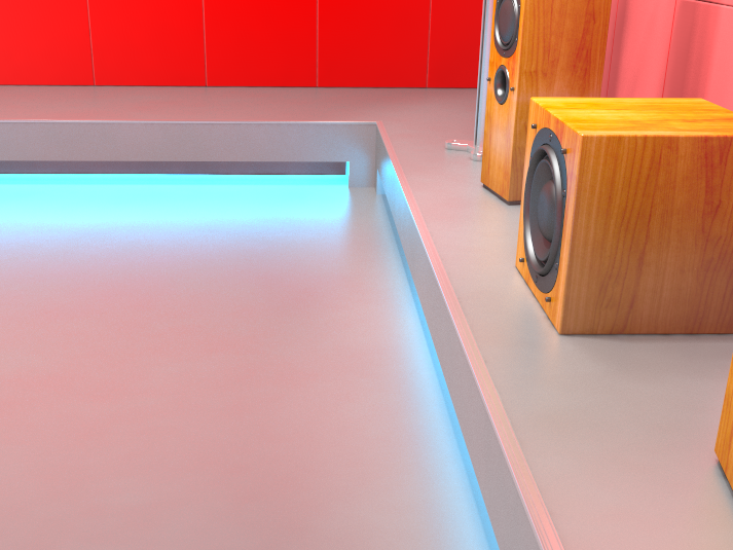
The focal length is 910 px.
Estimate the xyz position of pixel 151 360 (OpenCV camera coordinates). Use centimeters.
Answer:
(-49, 19, 206)

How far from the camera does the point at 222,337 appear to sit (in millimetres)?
2182

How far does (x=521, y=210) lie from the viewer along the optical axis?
191cm

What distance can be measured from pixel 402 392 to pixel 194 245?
1.12 meters

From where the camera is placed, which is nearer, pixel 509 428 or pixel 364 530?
pixel 509 428

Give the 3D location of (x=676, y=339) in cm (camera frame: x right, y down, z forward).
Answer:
(55, 11, 163)

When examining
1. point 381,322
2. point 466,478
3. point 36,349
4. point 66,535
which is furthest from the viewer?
point 381,322

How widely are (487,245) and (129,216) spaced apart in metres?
1.48

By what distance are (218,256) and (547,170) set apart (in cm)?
127

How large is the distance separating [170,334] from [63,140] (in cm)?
148

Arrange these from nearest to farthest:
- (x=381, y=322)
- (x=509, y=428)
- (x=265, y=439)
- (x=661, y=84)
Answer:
(x=509, y=428)
(x=265, y=439)
(x=381, y=322)
(x=661, y=84)

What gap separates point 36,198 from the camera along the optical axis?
10.7 ft

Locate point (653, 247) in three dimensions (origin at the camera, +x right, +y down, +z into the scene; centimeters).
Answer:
(49, -5, 158)

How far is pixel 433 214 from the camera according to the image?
2.31 m

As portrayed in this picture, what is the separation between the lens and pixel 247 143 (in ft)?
11.2

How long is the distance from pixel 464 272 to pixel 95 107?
2209 millimetres

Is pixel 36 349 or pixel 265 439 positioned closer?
pixel 265 439

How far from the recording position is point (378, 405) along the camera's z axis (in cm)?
189

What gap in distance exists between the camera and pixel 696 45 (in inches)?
98.8

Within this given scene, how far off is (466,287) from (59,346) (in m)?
0.97

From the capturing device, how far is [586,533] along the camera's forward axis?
3.58 feet

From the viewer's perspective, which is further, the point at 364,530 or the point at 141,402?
the point at 141,402

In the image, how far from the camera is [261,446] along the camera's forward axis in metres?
1.72
